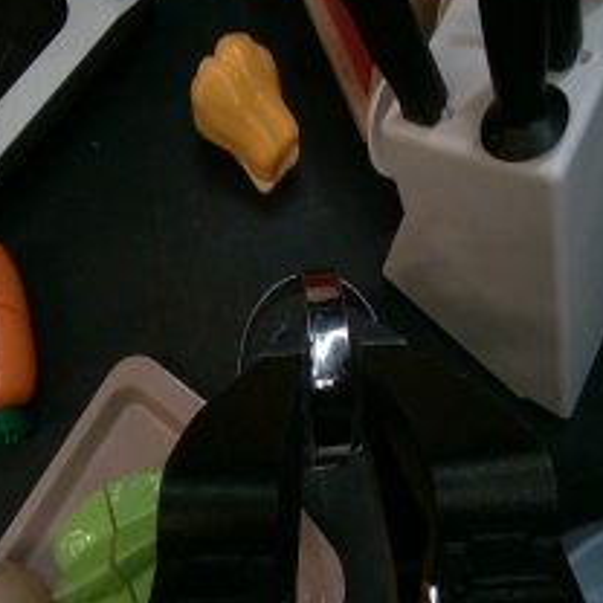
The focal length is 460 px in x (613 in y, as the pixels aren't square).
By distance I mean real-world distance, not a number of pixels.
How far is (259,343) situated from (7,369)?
12.0cm

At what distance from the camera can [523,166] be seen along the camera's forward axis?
0.441ft

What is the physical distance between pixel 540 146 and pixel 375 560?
155 mm

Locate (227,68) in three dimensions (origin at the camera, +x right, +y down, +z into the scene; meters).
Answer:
(-0.037, -0.087, 0.224)

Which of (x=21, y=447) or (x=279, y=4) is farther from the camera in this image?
(x=279, y=4)

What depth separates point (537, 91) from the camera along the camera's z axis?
12.3 centimetres

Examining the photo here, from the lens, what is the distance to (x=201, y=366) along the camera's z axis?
235 millimetres

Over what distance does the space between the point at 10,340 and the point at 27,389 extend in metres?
0.020

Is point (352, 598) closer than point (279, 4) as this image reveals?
Yes

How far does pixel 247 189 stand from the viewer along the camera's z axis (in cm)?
25.3

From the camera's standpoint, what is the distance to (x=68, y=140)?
0.861 feet

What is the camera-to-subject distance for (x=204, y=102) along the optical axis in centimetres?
22.6

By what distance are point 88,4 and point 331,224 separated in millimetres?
164

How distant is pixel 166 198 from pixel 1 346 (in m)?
0.097

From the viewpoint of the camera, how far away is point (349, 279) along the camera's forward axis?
0.242 metres

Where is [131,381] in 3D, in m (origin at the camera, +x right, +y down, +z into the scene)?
(-0.084, 0.029, 0.227)

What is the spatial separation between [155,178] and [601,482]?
0.260 meters

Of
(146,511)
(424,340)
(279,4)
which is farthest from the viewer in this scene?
(279,4)

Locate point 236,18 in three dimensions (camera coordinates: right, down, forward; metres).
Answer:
(-0.040, -0.131, 0.276)

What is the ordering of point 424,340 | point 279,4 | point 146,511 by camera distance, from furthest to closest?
point 279,4
point 424,340
point 146,511

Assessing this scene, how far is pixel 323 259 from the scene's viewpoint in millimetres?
244

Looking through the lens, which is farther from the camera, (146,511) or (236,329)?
(236,329)

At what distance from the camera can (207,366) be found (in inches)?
9.26
